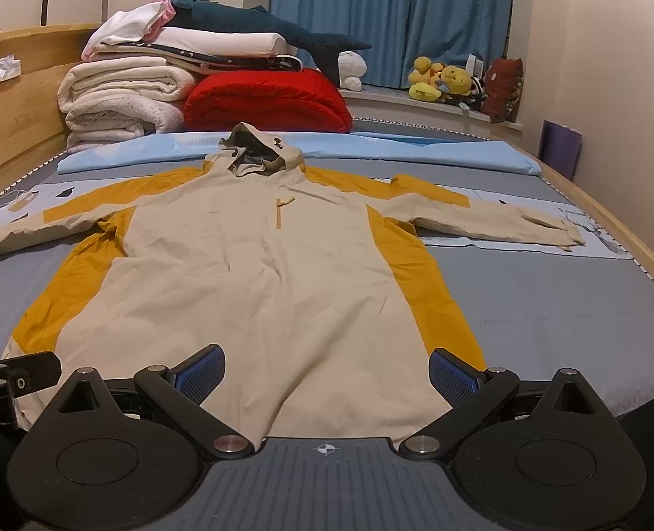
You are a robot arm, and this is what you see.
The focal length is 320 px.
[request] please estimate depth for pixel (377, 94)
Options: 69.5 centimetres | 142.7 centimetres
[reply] 142.7 centimetres
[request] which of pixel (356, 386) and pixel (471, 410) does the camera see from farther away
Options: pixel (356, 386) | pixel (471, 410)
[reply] pixel (356, 386)
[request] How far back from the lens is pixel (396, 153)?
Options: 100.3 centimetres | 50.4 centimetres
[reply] 100.3 centimetres
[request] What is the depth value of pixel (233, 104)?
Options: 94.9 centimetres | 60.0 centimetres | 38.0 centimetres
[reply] 94.9 centimetres
